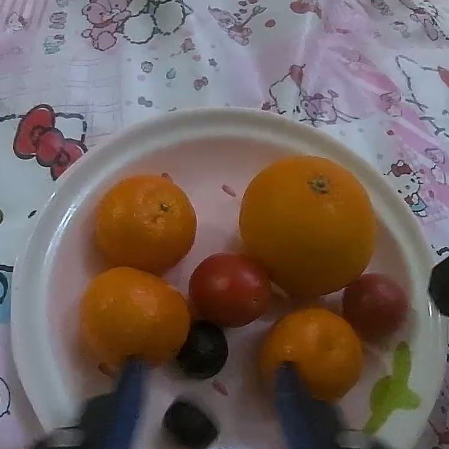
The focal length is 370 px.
If the picture stays fixed, which way must the frame move to put the orange at (308, 221) in the centre, right or left? Answer: right
Which of the orange at (308, 221) or the red tomato at (231, 292) leaves more empty space between itself and the bottom of the image? Answer: the orange
Pick the item nearer the photo's right edge: the red tomato at (231, 292) or the orange at (308, 221)? Answer: the orange
